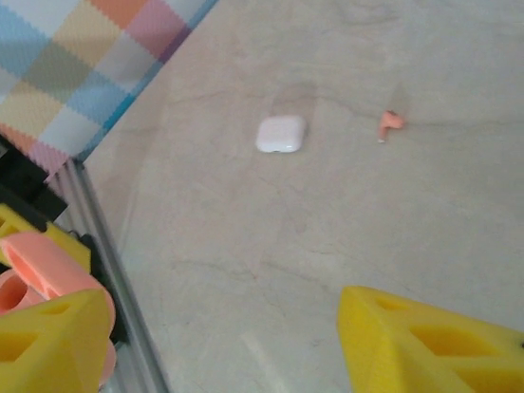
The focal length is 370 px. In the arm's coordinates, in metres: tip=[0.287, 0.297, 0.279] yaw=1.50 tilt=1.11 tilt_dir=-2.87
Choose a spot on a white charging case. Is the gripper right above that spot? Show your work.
White charging case: pixel (280, 132)
Spot straight below the gripper: (416, 361)
Offset right in the picture: about -0.079 m
Offset up in the picture: about 0.236 m
Picture right, in the arm's axes = (cos(yaw), sin(yaw)) = (cos(1.50), sin(1.50)) = (0.071, 0.997)
Picture up, in the arm's axes = (-sin(yaw), cos(yaw)) = (-0.997, 0.071)
Move = offset right * picture right + offset up * picture up = -0.079 * (0.071, 0.997) + 0.236 * (-0.997, 0.071) = (-0.241, -0.062) m
Target = tip + move = (0.287, 0.297) + (-0.241, -0.062) = (0.046, 0.235) m
Length of the move = sqrt((-0.241)^2 + (-0.062)^2) = 0.249 m
Lined up (within 0.02 m)? 0.249 >= 0.02, so no
